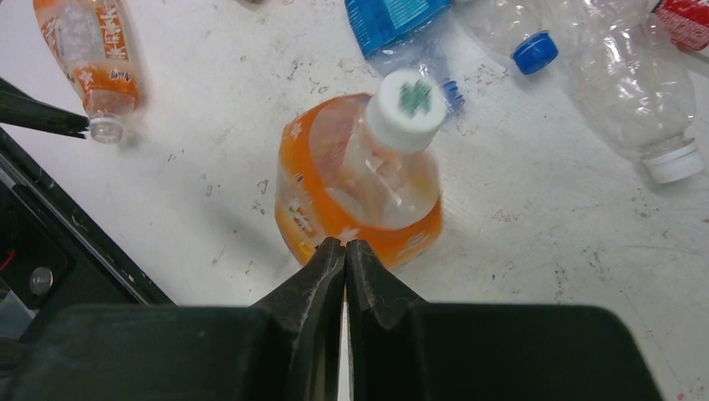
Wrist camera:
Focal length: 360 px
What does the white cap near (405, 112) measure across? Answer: The white cap near (405, 112) has a width of 2.7 cm.
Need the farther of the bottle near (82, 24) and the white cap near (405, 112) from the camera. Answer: Comparing how far the bottle near (82, 24) and the white cap near (405, 112) are from the camera, the farther is the bottle.
